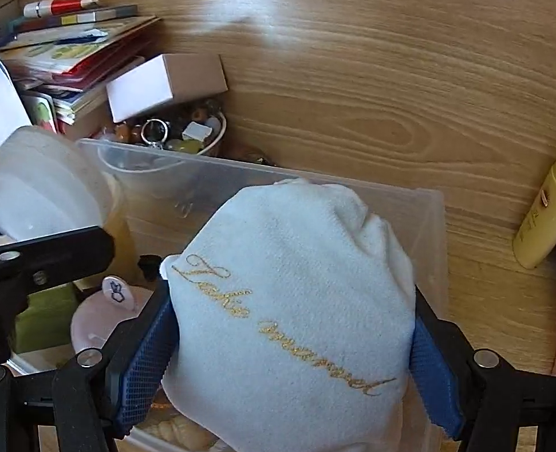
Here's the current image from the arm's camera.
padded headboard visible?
Nope.

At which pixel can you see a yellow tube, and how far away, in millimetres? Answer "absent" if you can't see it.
(555, 207), 189 mm

